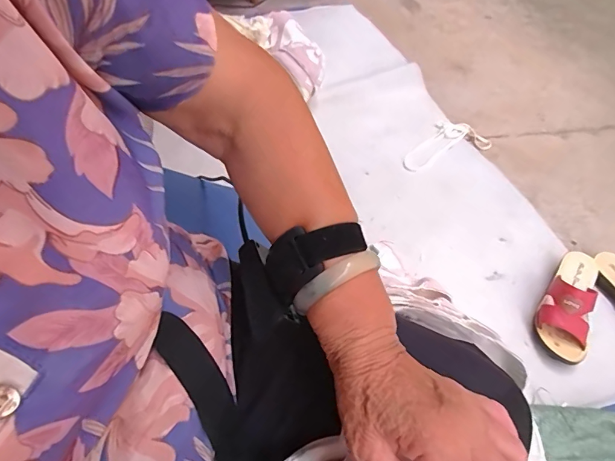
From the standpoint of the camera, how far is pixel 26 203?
0.174 metres

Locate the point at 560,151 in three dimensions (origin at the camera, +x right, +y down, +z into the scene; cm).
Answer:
(64.4, -20.2, 104.7)

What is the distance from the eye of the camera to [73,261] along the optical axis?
0.187 meters

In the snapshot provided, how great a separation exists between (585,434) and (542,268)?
0.316 meters

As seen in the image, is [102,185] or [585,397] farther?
[585,397]

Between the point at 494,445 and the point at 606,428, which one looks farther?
the point at 606,428

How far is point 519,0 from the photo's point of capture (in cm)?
157.2

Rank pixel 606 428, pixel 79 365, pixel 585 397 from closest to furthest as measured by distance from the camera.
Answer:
pixel 79 365, pixel 606 428, pixel 585 397

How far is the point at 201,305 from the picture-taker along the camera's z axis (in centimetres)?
32.0

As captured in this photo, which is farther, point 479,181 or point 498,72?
point 498,72

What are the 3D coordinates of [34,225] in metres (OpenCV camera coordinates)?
(-0.112, -0.002, 0.177)

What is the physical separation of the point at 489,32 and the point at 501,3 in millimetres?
195

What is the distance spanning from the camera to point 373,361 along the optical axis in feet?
0.825

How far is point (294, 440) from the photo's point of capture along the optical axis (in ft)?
1.149

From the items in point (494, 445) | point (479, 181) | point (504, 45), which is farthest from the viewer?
point (504, 45)

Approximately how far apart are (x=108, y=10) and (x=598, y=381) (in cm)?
84.5

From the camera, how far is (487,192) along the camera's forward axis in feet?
3.164

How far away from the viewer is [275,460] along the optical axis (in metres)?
0.343

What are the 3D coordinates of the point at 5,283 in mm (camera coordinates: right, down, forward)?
(-121, 21, 172)

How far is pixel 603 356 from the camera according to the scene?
2.351 feet

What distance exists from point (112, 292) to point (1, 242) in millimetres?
50

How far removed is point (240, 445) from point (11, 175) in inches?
10.09

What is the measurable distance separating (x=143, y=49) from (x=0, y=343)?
5.87 inches
